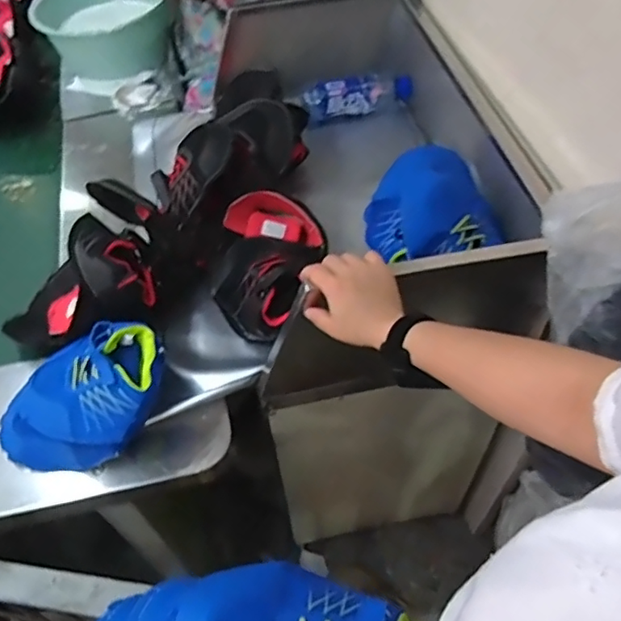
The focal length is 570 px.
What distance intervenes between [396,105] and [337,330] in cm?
75.1

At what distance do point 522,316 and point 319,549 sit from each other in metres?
0.798

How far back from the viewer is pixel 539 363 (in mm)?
449

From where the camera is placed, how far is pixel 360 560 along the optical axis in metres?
1.314

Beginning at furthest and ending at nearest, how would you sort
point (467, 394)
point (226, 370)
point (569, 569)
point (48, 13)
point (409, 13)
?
point (48, 13) → point (409, 13) → point (226, 370) → point (467, 394) → point (569, 569)

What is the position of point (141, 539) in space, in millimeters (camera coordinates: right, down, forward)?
(-262, 356, 847)

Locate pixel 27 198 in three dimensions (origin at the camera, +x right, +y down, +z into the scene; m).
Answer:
(-0.551, -0.212, 1.123)

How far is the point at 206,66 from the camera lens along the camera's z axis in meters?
1.277

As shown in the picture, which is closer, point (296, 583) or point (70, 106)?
point (296, 583)

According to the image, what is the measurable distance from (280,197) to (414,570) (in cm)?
93.5

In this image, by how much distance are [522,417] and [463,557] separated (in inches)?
39.22

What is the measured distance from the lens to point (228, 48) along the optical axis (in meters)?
1.142

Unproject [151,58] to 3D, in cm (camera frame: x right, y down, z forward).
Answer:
(-36.9, -57.2, 137.5)

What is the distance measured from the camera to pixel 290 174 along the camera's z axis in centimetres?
109.2

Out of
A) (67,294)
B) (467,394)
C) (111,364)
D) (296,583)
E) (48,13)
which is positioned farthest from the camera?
(48,13)

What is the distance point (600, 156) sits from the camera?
65.8 centimetres

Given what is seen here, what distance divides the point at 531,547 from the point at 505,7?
2.451 ft

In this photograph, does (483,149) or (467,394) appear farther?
(483,149)

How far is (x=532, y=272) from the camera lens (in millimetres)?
812

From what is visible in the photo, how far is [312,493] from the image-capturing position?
3.512ft

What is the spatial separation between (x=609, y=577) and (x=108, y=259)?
703 mm

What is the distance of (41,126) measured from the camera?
1.268 metres
